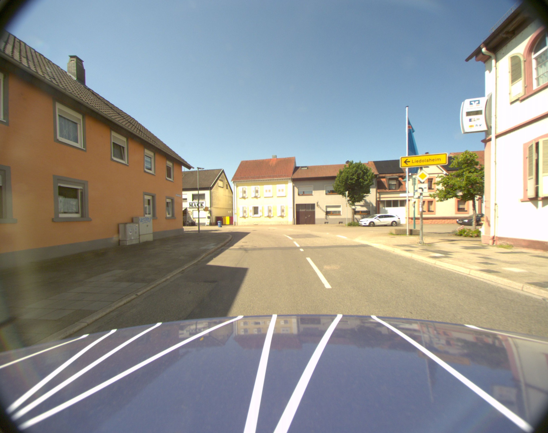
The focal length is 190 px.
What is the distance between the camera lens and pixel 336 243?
11.3m

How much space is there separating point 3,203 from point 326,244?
39.9 ft

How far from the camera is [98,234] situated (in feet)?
27.7

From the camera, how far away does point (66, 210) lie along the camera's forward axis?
7408 mm

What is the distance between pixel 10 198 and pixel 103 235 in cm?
332

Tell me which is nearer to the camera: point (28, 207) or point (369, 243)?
point (28, 207)

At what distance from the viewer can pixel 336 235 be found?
1535 cm

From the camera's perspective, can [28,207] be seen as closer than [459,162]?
Yes

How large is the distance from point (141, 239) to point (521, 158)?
17.0m

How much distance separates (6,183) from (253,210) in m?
25.7

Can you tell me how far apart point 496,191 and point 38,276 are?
1595 cm

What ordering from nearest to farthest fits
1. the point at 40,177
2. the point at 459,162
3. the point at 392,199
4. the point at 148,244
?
the point at 40,177
the point at 148,244
the point at 459,162
the point at 392,199

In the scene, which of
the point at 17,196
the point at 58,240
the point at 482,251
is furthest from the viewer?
the point at 482,251

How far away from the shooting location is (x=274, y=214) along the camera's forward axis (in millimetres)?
29439

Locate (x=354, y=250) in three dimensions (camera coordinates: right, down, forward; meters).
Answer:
(3.71, 1.49, 8.94)

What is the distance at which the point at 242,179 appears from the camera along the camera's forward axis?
1223 inches

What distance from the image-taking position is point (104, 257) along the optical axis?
7420mm

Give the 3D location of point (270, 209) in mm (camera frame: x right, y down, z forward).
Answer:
(-686, -1412, 30113)

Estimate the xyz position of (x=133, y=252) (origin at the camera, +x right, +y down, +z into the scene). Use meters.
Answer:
(-6.24, 1.47, 8.49)

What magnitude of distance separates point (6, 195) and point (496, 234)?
17.1 m

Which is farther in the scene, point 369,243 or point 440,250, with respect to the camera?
point 369,243

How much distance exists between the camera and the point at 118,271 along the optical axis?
18.8 feet

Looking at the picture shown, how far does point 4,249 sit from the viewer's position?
18.1ft
